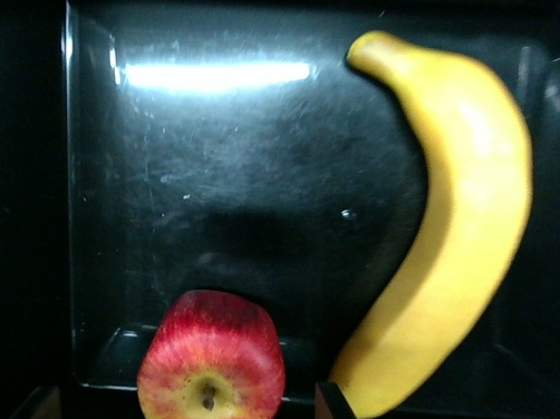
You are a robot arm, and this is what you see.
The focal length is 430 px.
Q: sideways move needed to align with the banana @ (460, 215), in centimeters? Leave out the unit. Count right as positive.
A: 11.8
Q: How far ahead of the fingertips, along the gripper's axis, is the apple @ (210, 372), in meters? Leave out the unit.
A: 0.019
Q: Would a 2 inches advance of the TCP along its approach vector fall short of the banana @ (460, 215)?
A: No
